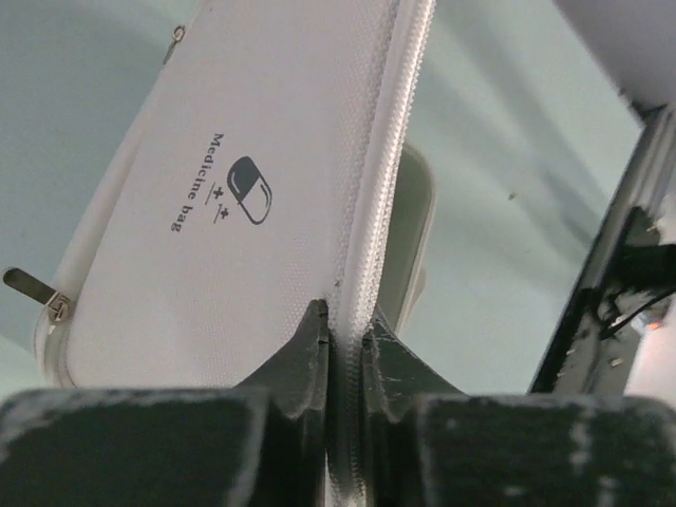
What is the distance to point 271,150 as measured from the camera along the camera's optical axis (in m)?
0.175

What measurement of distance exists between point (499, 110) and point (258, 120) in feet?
1.465

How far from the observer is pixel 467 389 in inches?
18.69

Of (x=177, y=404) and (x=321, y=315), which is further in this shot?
(x=321, y=315)

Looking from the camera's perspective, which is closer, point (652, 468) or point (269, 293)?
point (652, 468)

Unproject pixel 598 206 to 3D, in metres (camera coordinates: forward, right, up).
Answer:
(0.615, 0.362, 0.065)

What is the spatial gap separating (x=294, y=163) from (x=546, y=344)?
1.580 feet

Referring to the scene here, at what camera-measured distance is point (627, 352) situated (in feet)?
1.950

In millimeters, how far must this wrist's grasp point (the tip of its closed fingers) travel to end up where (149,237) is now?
147

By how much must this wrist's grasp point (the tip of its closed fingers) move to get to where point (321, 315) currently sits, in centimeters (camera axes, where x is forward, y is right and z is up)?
(-2.7, -0.8, 0.3)

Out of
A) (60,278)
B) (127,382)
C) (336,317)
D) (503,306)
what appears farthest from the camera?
(503,306)

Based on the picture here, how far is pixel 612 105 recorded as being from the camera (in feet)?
2.169

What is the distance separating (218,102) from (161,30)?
0.214m

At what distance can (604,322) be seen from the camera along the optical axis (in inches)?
22.75

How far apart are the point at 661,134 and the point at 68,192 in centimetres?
81.8

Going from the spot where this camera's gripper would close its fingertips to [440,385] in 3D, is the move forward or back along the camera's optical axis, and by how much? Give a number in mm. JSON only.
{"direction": "back", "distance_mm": 70}

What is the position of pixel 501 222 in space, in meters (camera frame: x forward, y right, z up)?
(0.527, 0.192, 0.037)

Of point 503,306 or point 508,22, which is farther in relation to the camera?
point 508,22

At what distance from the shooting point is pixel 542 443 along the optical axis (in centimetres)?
3.1

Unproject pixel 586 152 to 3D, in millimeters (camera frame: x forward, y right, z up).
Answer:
(618, 347, 141)

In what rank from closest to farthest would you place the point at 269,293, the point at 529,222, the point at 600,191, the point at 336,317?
the point at 336,317 < the point at 269,293 < the point at 529,222 < the point at 600,191

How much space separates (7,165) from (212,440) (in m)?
0.370

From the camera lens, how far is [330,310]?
118 millimetres

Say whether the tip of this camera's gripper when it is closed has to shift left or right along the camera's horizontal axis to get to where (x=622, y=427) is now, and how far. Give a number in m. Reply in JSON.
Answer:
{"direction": "right", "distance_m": 0.016}

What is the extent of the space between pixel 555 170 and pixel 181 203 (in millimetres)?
513

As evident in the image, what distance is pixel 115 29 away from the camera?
0.364 metres

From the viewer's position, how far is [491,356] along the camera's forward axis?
0.495 metres
